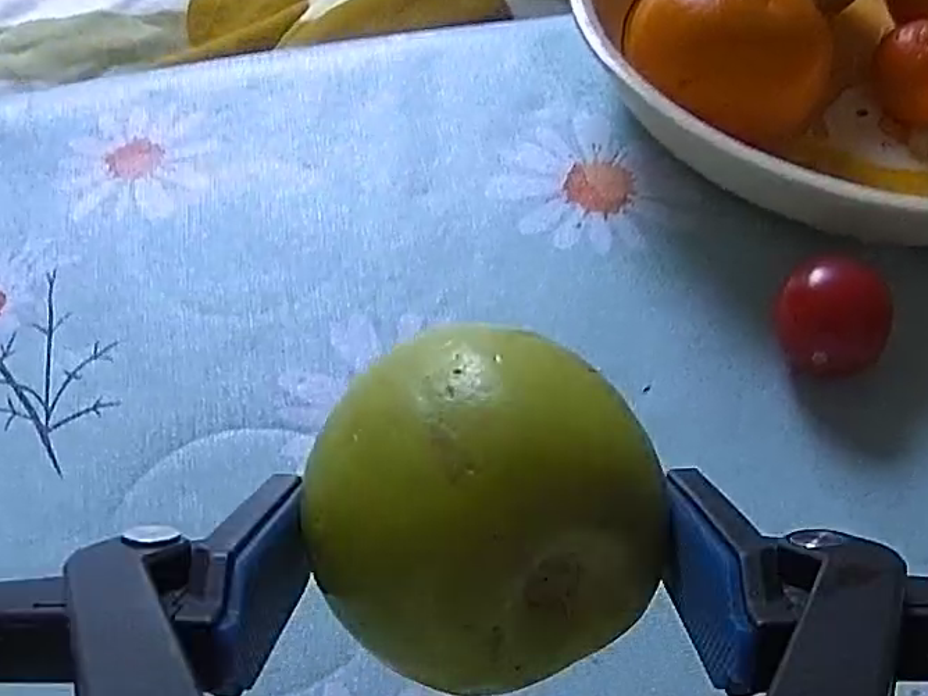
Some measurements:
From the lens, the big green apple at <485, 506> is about 5 inches away.
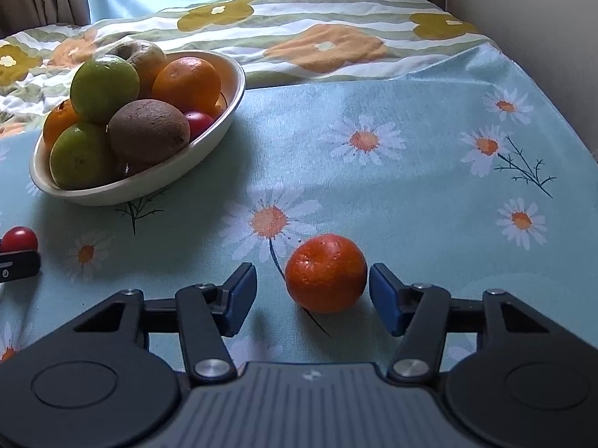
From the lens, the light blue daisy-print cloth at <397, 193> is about 8 inches away.
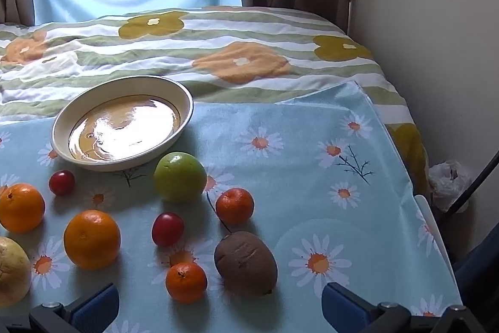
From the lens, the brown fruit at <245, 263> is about 11 inches away.
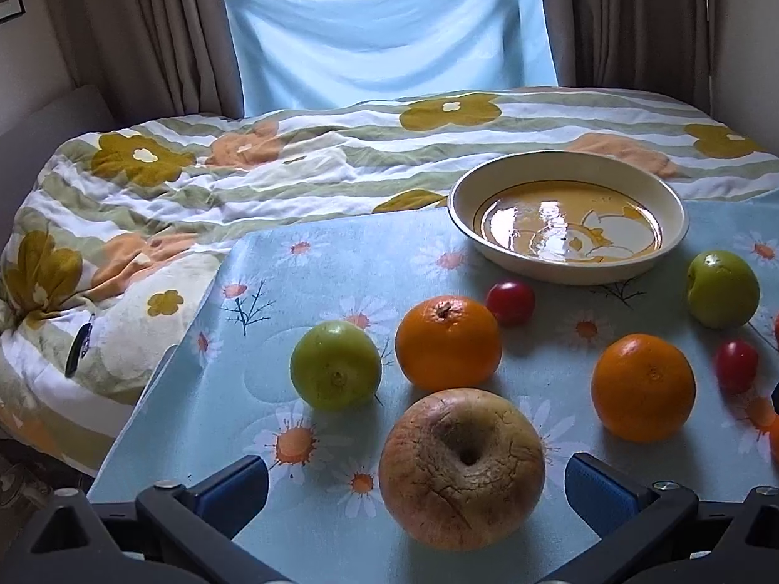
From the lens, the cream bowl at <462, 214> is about 15 inches away.
